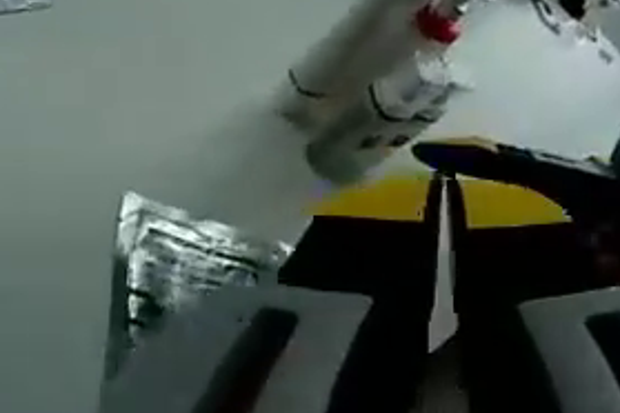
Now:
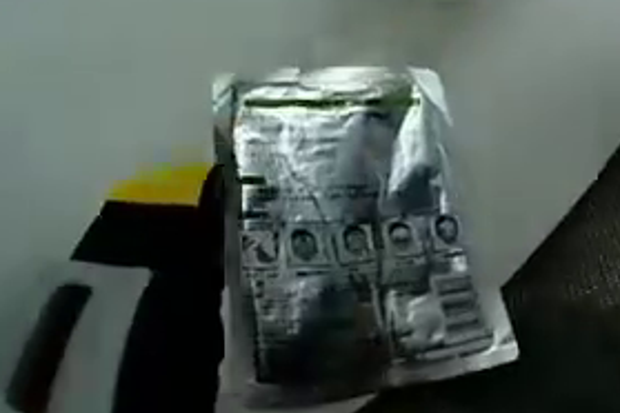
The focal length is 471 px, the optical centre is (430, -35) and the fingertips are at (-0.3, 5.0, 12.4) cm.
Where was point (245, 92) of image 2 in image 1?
[150, 220]
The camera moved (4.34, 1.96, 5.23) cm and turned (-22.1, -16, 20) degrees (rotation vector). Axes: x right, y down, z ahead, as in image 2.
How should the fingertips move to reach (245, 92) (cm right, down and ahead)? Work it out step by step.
In image 1: (150, 220)
Lens distortion: too large to triangulate
Estimated depth ≈ 21.2 cm
Right of the camera ≈ -9.1 cm
Down from the camera ≈ 6.2 cm
Offset = (right, down, depth) - fingertips = (-9.1, 6.2, 21.2) - (-0.3, 5.0, 12.4) = (-8.8, 1.2, 8.8) cm
Would closing now pinch that exact spot? no
